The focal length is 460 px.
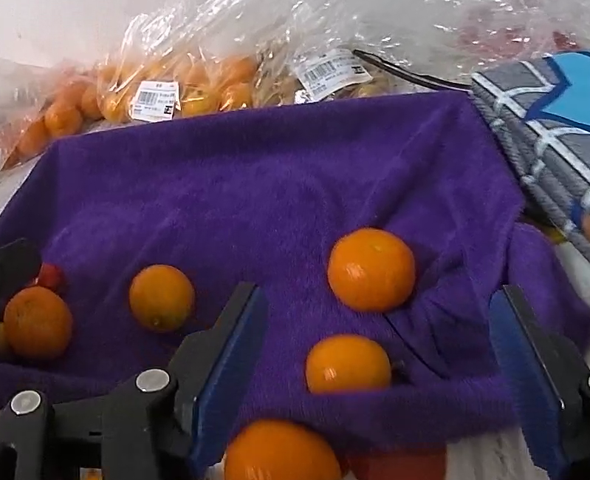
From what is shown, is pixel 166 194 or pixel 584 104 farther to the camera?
pixel 166 194

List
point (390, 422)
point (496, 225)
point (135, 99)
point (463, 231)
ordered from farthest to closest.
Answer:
point (135, 99)
point (463, 231)
point (496, 225)
point (390, 422)

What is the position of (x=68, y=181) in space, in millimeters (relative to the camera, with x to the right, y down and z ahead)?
(-183, -39, 329)

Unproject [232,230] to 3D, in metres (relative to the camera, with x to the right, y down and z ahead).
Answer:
(-0.038, -0.005, 0.273)

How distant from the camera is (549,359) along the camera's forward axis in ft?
0.250

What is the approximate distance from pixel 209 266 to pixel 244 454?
5.04 inches

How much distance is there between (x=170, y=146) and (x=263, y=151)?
0.236 feet

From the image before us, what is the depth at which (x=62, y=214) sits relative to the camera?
0.317 meters

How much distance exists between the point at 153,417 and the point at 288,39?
352 mm

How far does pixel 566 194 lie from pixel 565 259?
0.036 m

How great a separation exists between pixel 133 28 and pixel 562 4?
1.370 ft

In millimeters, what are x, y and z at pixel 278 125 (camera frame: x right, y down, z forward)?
(-13, -78, 305)

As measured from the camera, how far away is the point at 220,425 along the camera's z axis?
81 millimetres

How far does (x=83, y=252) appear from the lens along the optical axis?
0.943 feet

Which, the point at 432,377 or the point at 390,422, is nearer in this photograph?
the point at 390,422

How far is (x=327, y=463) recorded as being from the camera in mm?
147

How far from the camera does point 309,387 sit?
0.179 metres

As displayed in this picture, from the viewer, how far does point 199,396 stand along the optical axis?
0.078 metres

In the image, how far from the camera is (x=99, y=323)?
0.792 ft

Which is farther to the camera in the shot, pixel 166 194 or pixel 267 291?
pixel 166 194

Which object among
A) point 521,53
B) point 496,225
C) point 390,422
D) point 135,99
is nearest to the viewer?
point 390,422

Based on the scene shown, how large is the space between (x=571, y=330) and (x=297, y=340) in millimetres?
125

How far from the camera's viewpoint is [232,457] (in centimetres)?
15.0
